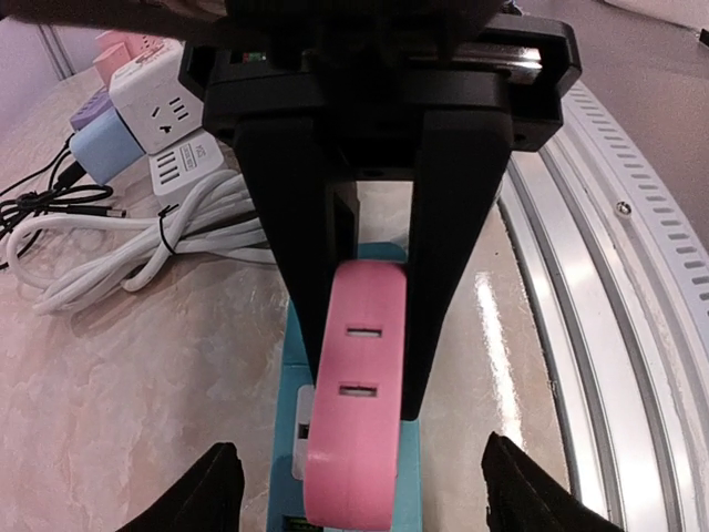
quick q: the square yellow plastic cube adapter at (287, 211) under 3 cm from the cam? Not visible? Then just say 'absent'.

absent

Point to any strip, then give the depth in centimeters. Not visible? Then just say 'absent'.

(289, 443), 11.7 cm

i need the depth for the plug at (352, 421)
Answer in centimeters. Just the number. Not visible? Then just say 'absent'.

6.8

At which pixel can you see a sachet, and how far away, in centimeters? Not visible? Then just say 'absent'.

absent

